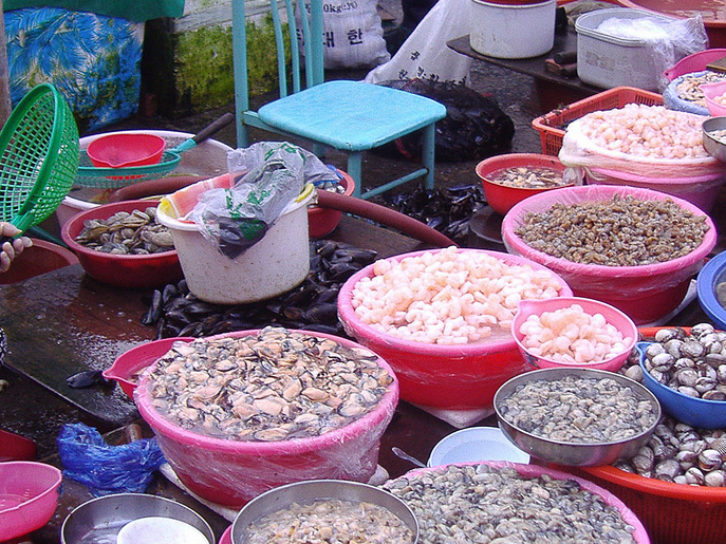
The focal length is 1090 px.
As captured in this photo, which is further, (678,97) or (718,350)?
(678,97)

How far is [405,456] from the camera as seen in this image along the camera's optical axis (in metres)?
2.42

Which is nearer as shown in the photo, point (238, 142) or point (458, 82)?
point (238, 142)

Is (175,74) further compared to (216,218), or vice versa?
(175,74)

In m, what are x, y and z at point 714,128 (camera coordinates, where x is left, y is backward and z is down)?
(-1.13, -3.49, -0.46)

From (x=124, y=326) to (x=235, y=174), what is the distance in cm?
53

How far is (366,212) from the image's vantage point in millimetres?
3256

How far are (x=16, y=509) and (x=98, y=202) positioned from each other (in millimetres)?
1766

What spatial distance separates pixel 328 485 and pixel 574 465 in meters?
0.49

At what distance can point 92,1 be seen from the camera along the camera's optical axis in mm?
5079

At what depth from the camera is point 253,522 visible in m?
1.94

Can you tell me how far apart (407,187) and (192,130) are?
125 centimetres

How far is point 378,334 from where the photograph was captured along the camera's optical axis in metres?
2.49

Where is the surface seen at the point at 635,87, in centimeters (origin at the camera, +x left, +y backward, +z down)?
(-112, -449, -76)

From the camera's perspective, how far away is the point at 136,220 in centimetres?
337

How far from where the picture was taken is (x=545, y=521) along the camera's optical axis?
1.99m

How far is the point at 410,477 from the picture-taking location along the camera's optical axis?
215cm

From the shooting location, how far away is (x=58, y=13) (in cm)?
499

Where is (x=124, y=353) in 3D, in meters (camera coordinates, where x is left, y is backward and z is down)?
(0.61, -2.79, 0.21)

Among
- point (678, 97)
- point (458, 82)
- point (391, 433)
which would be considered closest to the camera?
point (391, 433)

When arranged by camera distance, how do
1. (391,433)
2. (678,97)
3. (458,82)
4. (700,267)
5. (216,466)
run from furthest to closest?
(458,82), (678,97), (700,267), (391,433), (216,466)

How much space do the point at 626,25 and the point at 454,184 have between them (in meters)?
1.01

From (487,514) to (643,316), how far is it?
1137 mm
